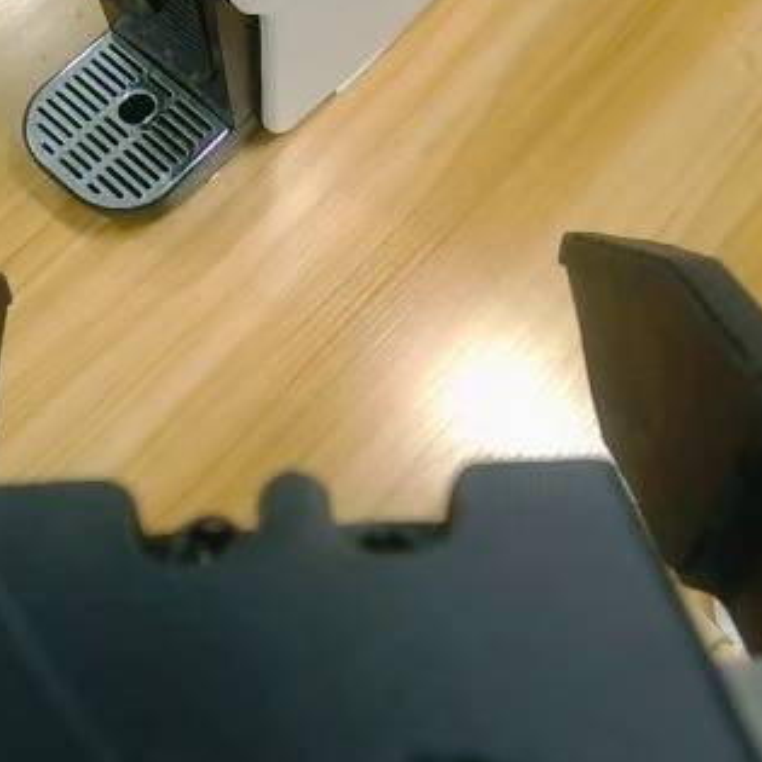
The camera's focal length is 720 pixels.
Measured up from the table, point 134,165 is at 1.0 inches.
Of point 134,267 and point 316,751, point 316,751 is higher.
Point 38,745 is 10.9 inches above the table.
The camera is 12.9 inches above the table.
